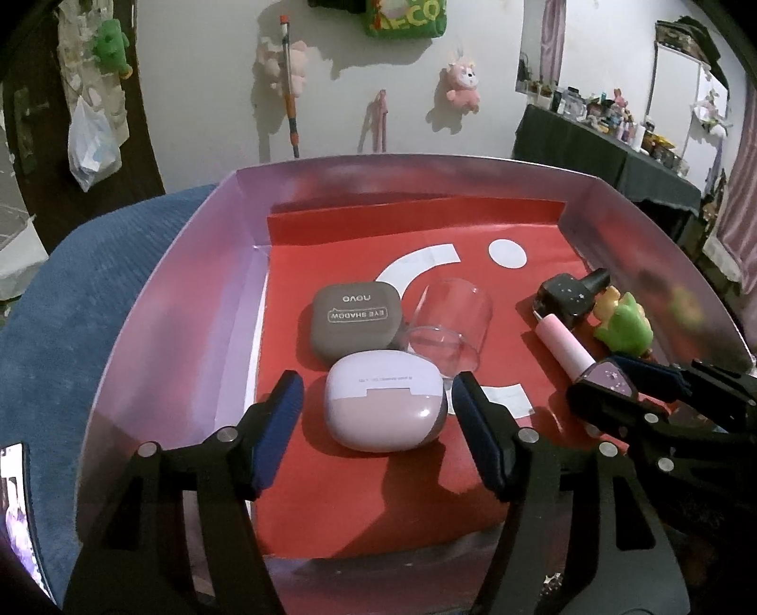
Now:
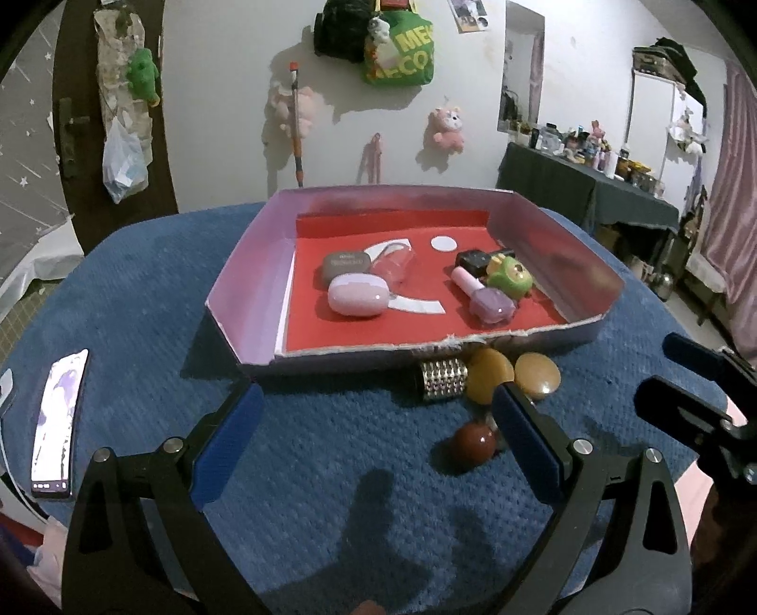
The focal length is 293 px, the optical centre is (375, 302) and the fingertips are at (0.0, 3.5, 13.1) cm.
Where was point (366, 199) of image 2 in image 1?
[381, 178]
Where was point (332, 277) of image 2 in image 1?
[335, 358]
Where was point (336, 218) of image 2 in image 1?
[335, 211]
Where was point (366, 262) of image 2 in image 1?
[395, 312]
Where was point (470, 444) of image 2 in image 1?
out of view
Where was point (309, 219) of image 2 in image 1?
[291, 214]
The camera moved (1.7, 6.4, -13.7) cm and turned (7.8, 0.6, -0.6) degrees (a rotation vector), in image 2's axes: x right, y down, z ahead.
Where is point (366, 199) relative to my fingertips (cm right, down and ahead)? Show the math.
Same point in image 1: (381, 178)
Lens distortion: small
With the camera's turn undone = (381, 178) rotated by (-7.8, -0.6, 0.6) degrees = (379, 223)
Parallax in y = 223 − 199 = 24 px
Pixels from centre = 223 − 302 = -79 px
Depth = (focal length × move down − pixels from centre × move ahead) / parallax = (293 × 6.4 − (-79) × (-13.7)) / 24 = (1875.2 − 1082.3) / 24 = 792.9 / 24 = 33.0 cm
Right of the camera ≈ -1.1 cm
Down from the camera ≈ -12.1 cm
Offset = (right, down, depth) − fingertips = (-1.1, -12.1, 33.0) − (0.0, 3.5, 13.1) = (-1.1, -15.6, 19.9) cm
If I closed now, would that point be between the fingertips? no
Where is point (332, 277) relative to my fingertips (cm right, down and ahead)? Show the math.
Same point in image 1: (335, 358)
Lens distortion: small
With the camera's turn undone = (335, 358) rotated by (-7.8, -0.6, 0.6) degrees = (330, 400)
Parallax in y = 400 − 277 = 123 px
Pixels from centre = 400 − 302 = 98 px
Depth = (focal length × move down − pixels from centre × move ahead) / parallax = (293 × 6.4 − 98 × (-13.7)) / 123 = (1875.2 − (-1342.6)) / 123 = 3217.8 / 123 = 26.2 cm
Right of the camera = (x − centre x) × depth / focal length = (332 − 375) × 26.2 / 293 = -3.8 cm
Down from the camera = (y − centre y) × depth / focal length = (277 − 302) × 26.2 / 293 = -2.2 cm
Offset = (right, down, depth) − fingertips = (-3.8, -2.2, 26.2) − (0.0, 3.5, 13.1) = (-3.8, -5.7, 13.1) cm
If I closed now, would that point be between the fingertips? no
